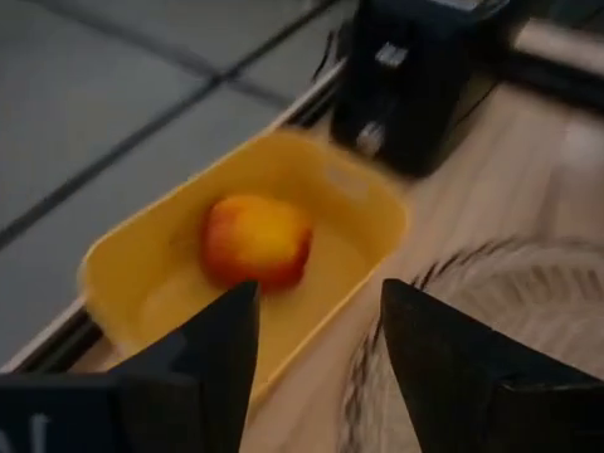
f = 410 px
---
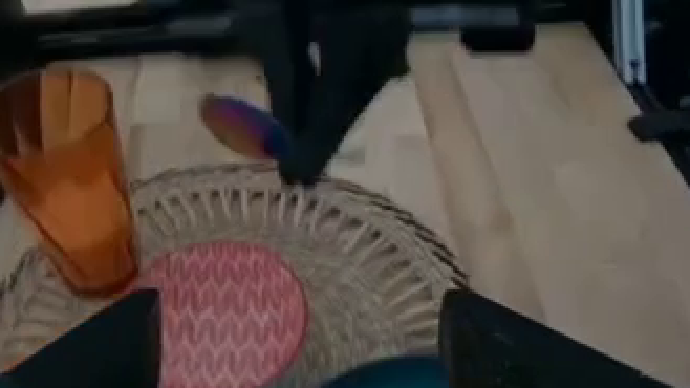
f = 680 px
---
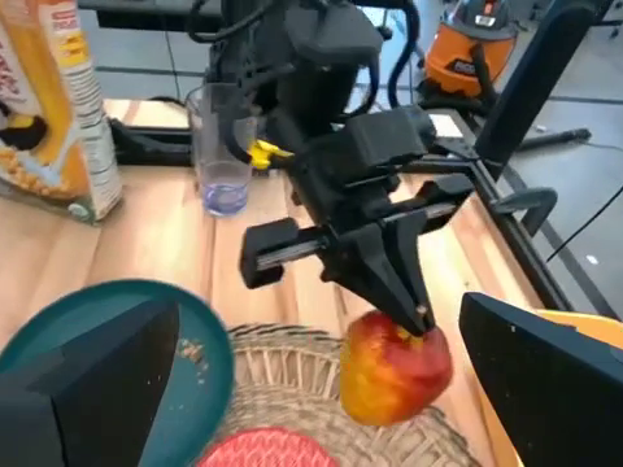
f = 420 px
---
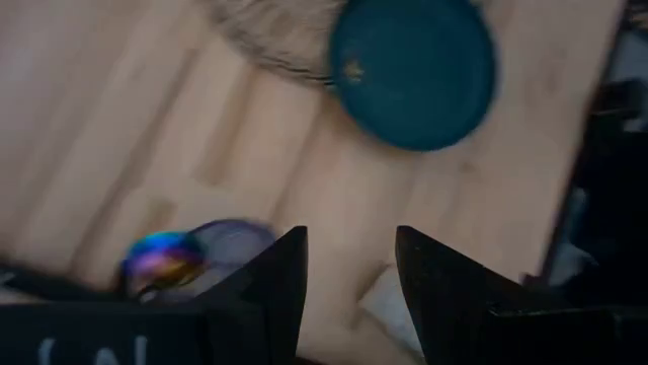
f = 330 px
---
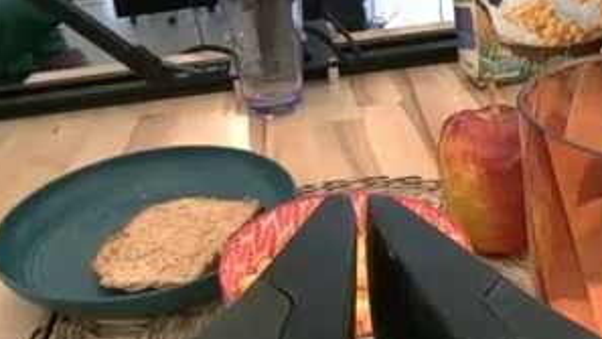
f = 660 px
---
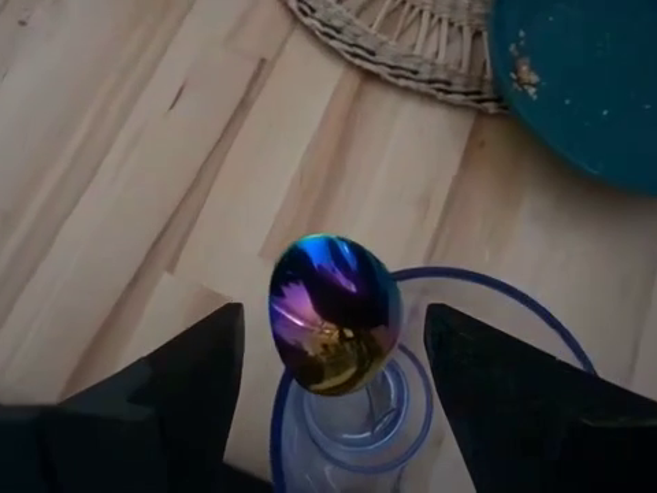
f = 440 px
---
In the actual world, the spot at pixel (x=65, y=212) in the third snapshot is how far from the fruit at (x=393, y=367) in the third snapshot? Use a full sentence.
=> The 3D distance between the spot at pixel (x=65, y=212) in the third snapshot and the fruit at (x=393, y=367) in the third snapshot comes to 42.8 cm.
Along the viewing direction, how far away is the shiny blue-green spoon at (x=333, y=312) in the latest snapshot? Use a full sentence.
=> Along the camera's viewing axis, the shiny blue-green spoon at (x=333, y=312) in the latest snapshot is 10.8 cm out.
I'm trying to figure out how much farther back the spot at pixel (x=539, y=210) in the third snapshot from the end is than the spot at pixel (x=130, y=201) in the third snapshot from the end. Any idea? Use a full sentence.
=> From the camera, the spot at pixel (x=539, y=210) in the third snapshot from the end is more distant than the spot at pixel (x=130, y=201) in the third snapshot from the end by 10.3 cm.
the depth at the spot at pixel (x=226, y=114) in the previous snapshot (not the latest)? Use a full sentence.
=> The spot at pixel (x=226, y=114) in the previous snapshot (not the latest) sits 68.0 cm from the camera.
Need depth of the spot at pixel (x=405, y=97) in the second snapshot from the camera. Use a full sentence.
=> The spot at pixel (x=405, y=97) in the second snapshot sits 67.8 cm from the camera.
